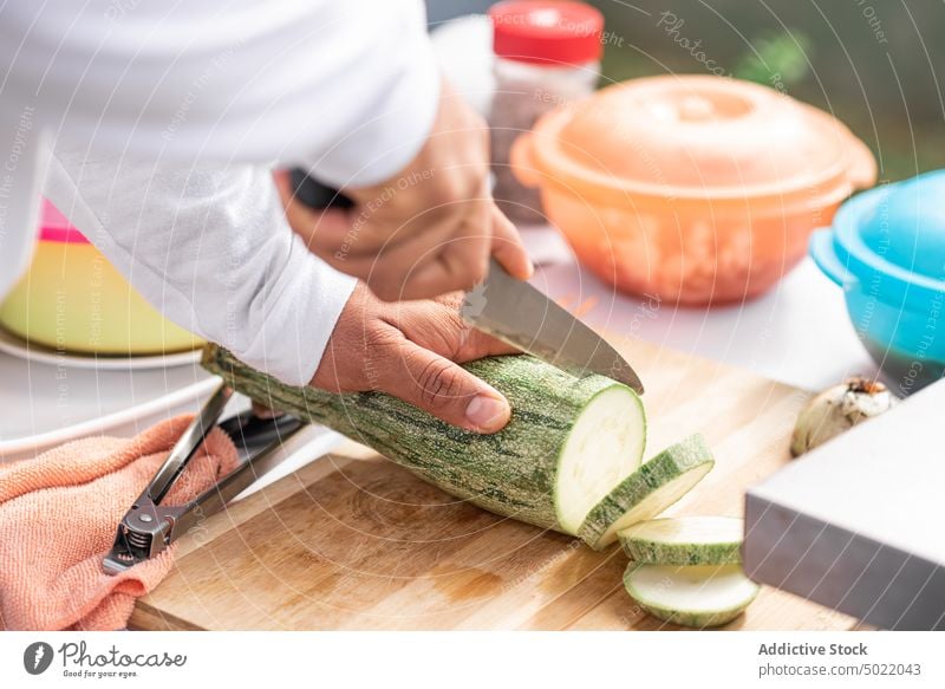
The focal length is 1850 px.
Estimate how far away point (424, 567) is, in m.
0.965
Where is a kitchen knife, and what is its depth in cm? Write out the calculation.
Pixel: (515, 312)
Edges: (291, 177), (640, 385)
Size in pixels = sqrt((640 - 291)^2 + (385 - 177)^2) = 406 px
Physical size ≈ 20.3 cm
Distance = focal length * physical size / size in pixels = 1850 * 20.3 / 406 = 92.5 cm
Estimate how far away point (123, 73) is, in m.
0.802
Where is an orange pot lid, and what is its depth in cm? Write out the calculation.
Pixel: (701, 142)
Edges: (535, 132), (871, 154)
Size in pixels = sqrt((871 - 535)^2 + (154 - 132)^2) = 337 px
Physical size ≈ 21.1 cm
Distance = focal length * physical size / size in pixels = 1850 * 21.1 / 337 = 115.8 cm
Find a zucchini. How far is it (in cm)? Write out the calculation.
Pixel: (494, 466)
Edges: (203, 363), (639, 459)
Size in pixels = sqrt((639 - 203)^2 + (459 - 363)^2) = 446 px
Physical size ≈ 23.5 cm
Distance = focal length * physical size / size in pixels = 1850 * 23.5 / 446 = 97.5 cm
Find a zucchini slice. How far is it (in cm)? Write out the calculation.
Pixel: (647, 491)
Edges: (582, 539), (708, 447)
Size in pixels = sqrt((708 - 582)^2 + (539 - 447)^2) = 156 px
Physical size ≈ 7.9 cm
Distance = focal length * physical size / size in pixels = 1850 * 7.9 / 156 = 93.7 cm
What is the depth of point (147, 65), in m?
0.799
